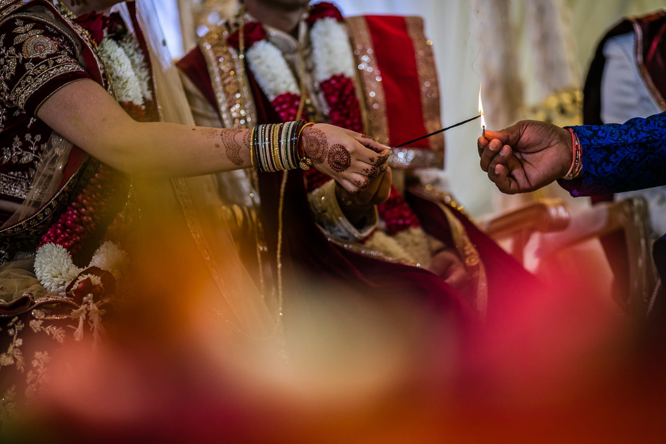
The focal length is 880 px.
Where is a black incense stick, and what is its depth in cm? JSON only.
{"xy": [438, 131], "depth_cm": 111.4}
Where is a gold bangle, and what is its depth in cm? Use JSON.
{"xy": [275, 146], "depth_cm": 122.4}
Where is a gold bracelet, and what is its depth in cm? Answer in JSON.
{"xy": [304, 158], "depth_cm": 123.8}
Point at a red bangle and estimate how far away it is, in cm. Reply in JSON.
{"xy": [574, 158], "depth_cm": 125.6}
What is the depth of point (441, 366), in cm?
136.4
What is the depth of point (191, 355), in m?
1.269
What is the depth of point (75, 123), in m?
1.212
